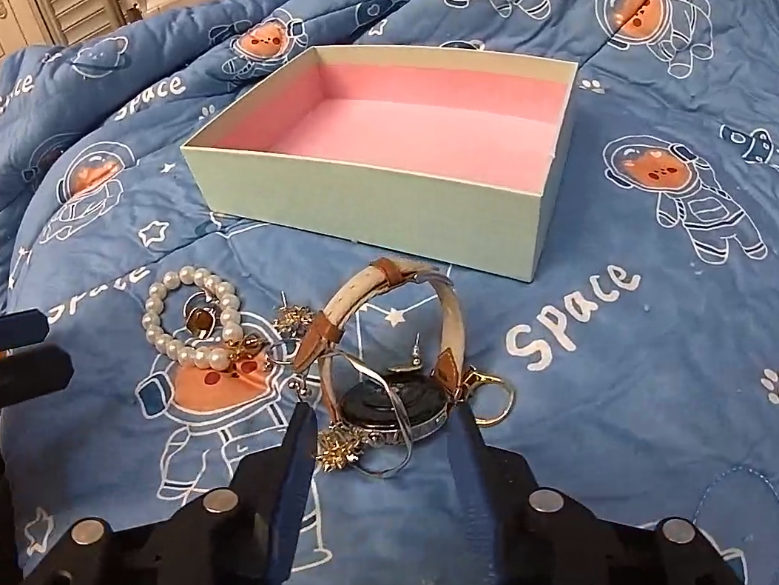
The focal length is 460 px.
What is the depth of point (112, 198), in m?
0.283
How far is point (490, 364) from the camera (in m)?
0.175
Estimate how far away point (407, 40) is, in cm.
36.2
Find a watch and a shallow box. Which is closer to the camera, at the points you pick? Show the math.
Watch: at (395, 408), depth ≈ 15.0 cm
Shallow box: at (424, 151), depth ≈ 27.5 cm
Comparison: 15.0 < 27.5
Answer: watch
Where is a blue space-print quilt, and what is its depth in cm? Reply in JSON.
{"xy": [736, 341], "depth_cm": 15.5}
